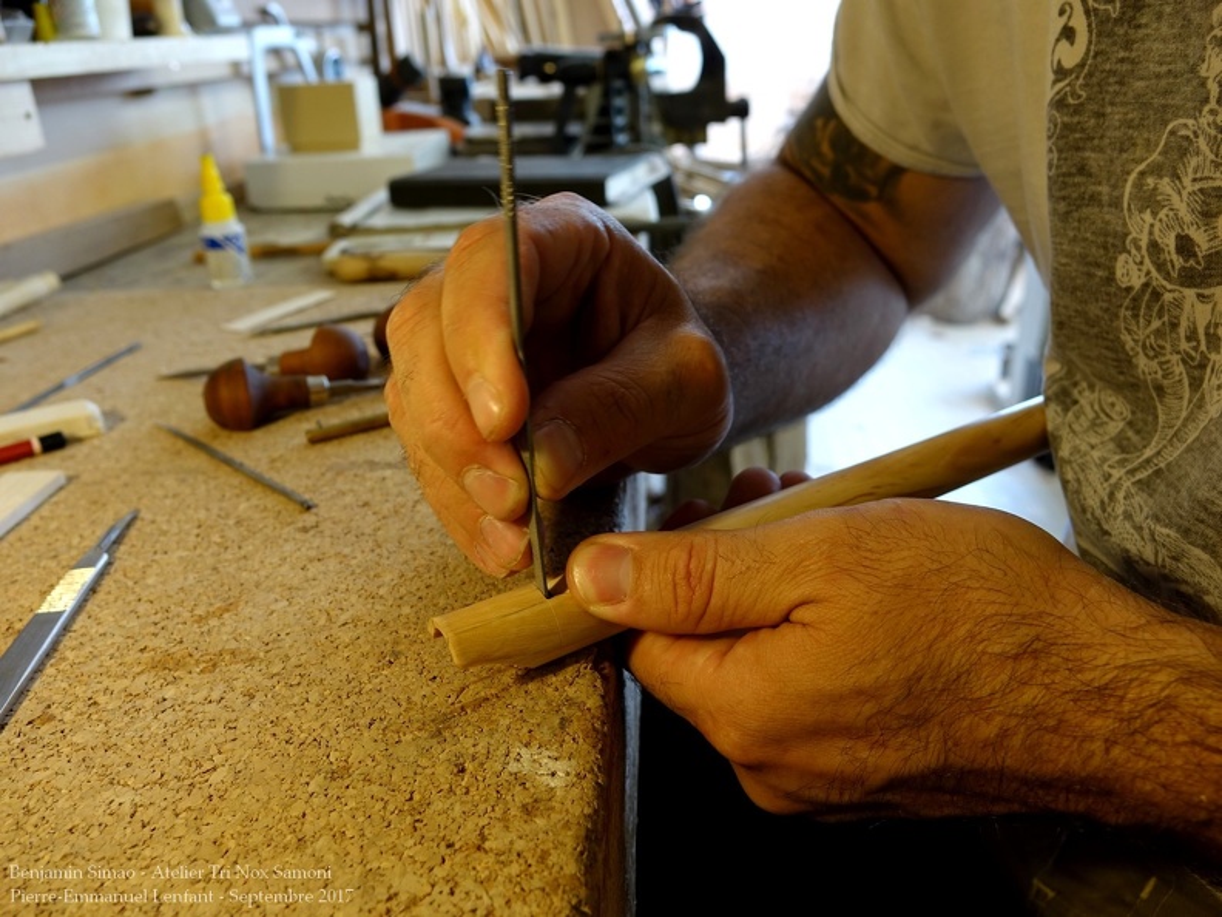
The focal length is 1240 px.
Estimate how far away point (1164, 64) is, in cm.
55.4
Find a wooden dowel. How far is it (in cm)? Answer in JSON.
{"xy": [846, 487], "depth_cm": 58.0}
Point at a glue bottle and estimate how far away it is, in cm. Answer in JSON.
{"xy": [221, 230], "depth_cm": 98.3}
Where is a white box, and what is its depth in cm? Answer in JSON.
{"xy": [340, 172], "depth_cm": 125.8}
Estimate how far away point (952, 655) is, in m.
0.50
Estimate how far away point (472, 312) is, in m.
0.51
